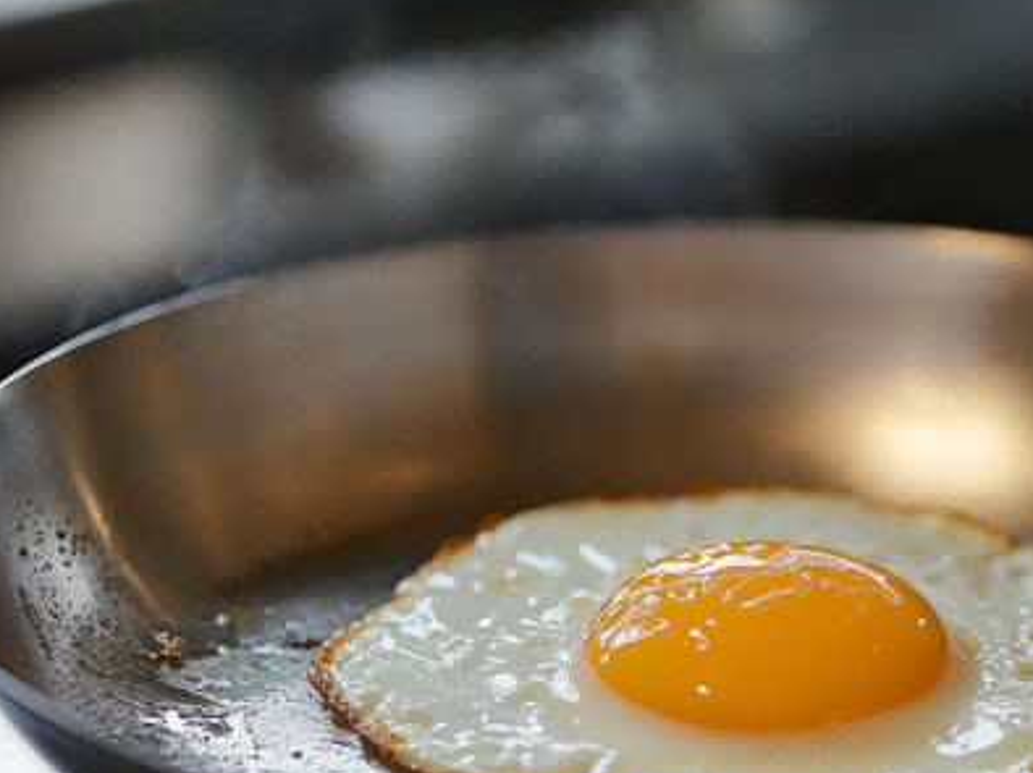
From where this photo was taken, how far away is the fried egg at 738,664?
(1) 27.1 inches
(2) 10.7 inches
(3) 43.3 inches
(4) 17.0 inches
4
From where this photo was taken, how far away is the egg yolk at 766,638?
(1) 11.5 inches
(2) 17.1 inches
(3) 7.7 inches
2
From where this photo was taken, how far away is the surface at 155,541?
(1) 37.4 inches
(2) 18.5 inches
2
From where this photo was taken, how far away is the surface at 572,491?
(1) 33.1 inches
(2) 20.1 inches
2
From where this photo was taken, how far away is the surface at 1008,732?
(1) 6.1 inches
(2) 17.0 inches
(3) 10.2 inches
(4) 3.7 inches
2
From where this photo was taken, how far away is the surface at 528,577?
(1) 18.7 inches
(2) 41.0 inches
1
